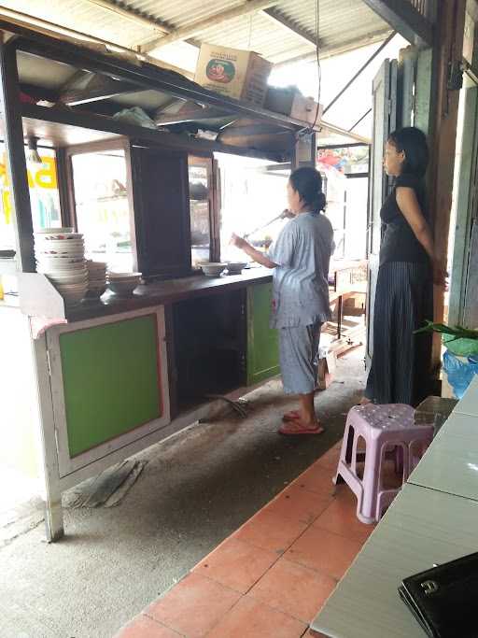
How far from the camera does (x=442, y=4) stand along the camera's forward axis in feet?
10.3

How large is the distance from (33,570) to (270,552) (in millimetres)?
1027

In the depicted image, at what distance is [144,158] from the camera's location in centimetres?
299

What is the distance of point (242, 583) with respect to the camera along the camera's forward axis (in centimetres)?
182

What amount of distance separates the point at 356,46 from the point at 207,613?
16.0 ft

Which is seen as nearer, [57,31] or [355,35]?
[57,31]

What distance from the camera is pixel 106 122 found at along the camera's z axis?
8.71ft

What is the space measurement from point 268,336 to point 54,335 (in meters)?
1.98

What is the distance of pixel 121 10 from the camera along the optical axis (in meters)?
3.42

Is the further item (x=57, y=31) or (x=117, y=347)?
(x=57, y=31)

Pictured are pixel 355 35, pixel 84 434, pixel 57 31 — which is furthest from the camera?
pixel 355 35

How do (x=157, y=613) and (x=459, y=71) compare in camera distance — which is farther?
(x=459, y=71)

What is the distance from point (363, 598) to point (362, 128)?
6759 millimetres

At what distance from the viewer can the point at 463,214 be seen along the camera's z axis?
4512 millimetres

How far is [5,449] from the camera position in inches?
92.7

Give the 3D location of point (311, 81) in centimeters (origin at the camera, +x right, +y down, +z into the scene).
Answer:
(79, -260, 518)

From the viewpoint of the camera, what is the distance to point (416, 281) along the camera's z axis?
2.89 metres

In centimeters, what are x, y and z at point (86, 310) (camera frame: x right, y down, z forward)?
(-68, -4, 212)

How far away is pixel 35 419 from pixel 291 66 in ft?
14.1

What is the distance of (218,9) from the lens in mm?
3570

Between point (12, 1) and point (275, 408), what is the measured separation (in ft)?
11.2

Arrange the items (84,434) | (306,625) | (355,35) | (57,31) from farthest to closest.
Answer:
(355,35)
(57,31)
(84,434)
(306,625)

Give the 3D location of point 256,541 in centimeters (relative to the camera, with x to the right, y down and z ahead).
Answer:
(8, 97, 207)
